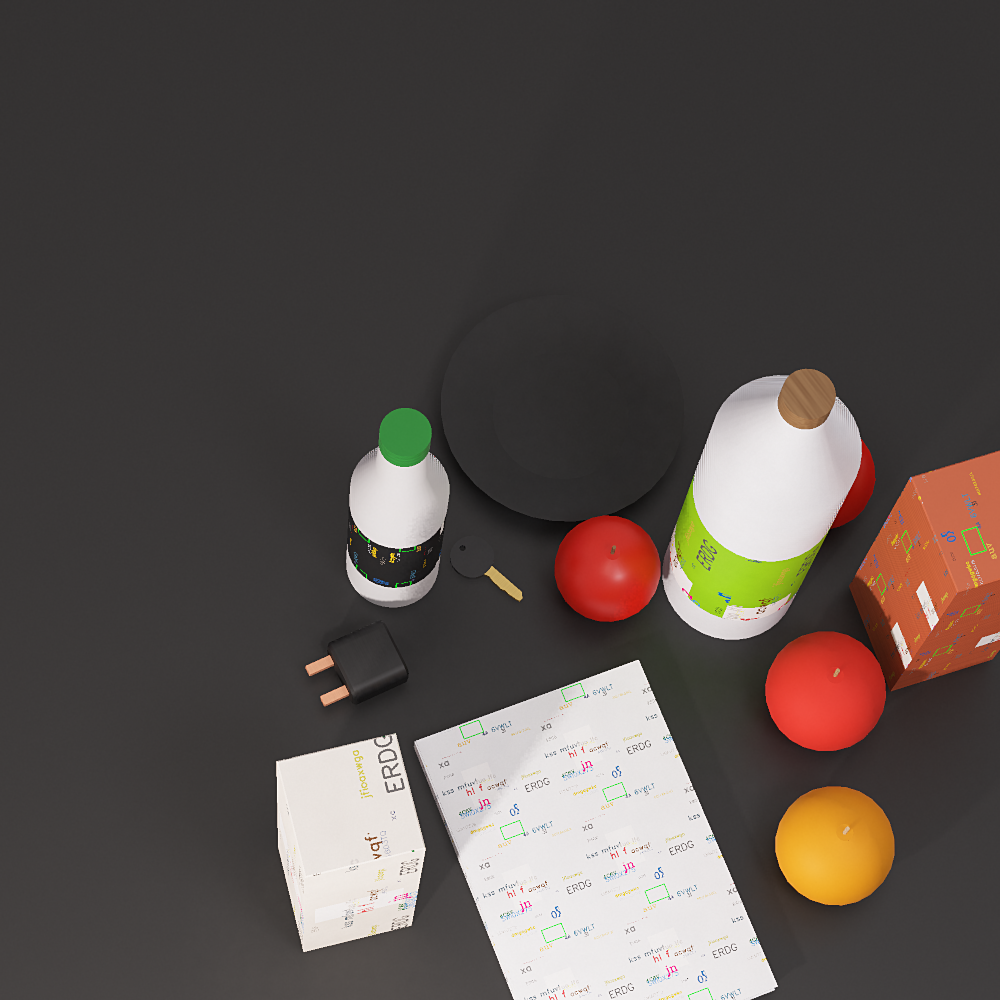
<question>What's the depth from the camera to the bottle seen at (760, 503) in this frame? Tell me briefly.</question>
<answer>Roughly 1.65 metres.</answer>
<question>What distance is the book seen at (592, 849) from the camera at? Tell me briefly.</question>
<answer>1.81 metres.</answer>
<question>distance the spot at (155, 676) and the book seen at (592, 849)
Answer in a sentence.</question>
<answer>They're about 0.30 metres apart.</answer>
